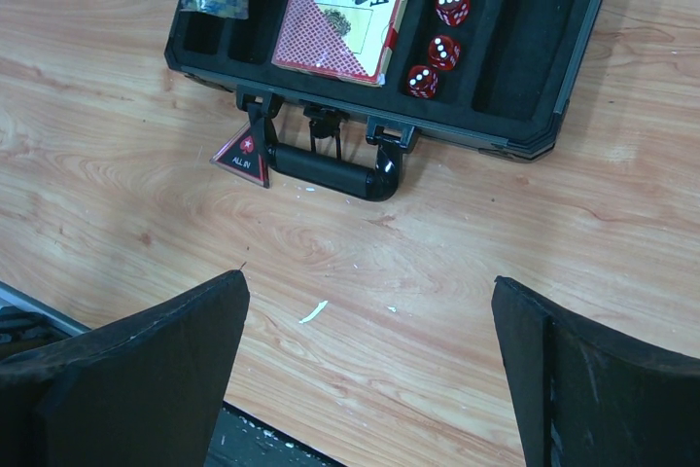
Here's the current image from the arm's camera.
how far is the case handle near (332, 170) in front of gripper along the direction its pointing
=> The case handle near (332, 170): 16.7 cm.
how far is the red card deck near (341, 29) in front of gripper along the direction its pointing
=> The red card deck near (341, 29): 21.4 cm.
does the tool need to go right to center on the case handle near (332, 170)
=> No.
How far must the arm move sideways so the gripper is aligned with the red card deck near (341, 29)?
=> It comes to 2.5 cm to the left.
